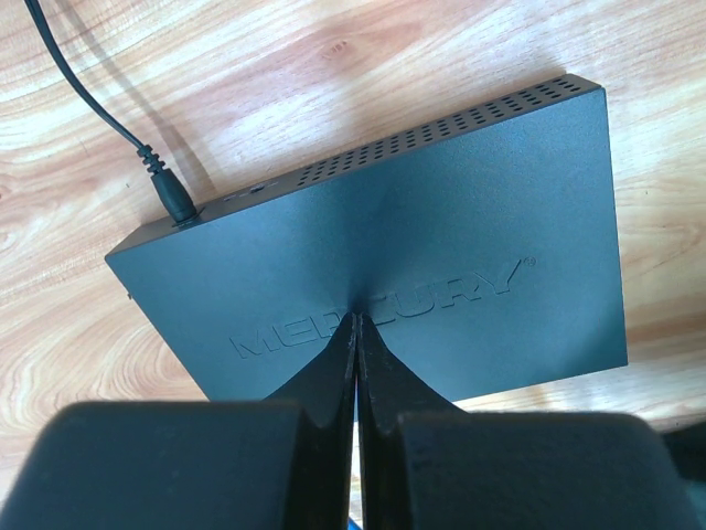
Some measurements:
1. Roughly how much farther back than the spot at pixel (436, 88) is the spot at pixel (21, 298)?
About 5.3 cm.
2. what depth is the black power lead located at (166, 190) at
About 13.9 cm.
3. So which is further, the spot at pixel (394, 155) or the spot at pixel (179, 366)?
The spot at pixel (179, 366).
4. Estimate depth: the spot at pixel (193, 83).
About 13.6 cm.
